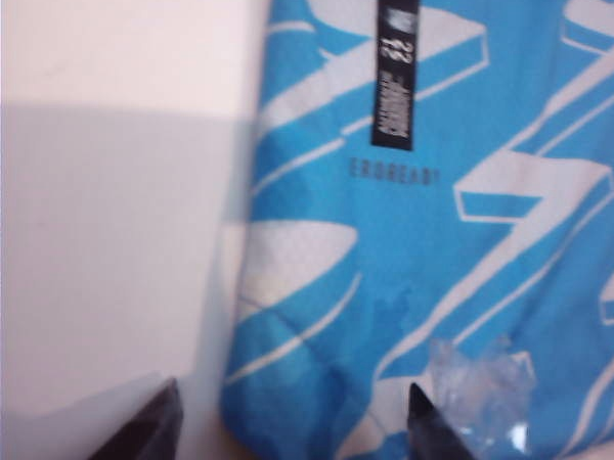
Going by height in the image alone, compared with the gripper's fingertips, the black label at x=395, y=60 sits higher.
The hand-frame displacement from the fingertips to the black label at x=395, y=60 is 26 mm to the right, 53 mm up and 76 mm forward.
